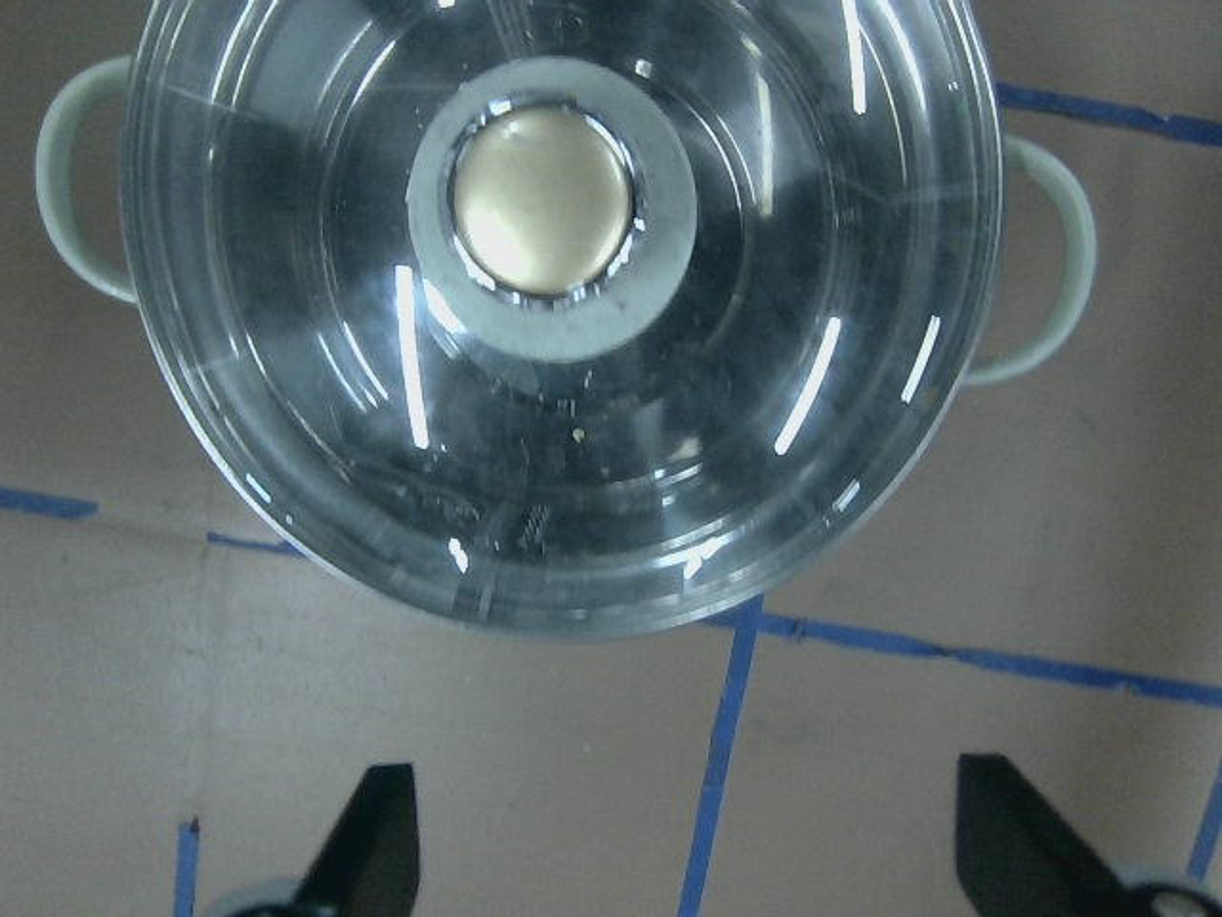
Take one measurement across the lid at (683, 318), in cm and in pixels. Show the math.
Real span ≈ 23.7 cm
Opposite edges: (146, 318), (982, 318)
Apparent span = 982 − 146 = 836 px
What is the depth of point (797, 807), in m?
0.42
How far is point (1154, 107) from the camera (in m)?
0.36
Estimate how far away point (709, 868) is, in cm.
42.6
